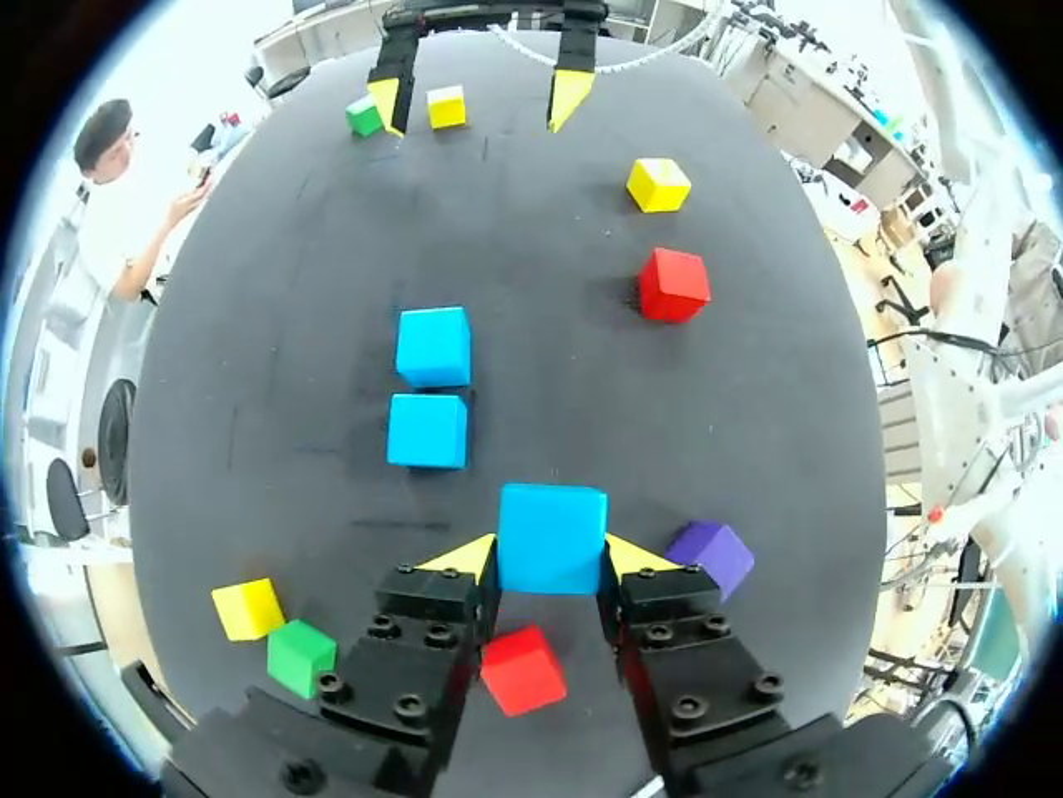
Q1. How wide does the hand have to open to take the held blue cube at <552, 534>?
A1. 31 mm

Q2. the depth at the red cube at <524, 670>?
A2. 120 mm

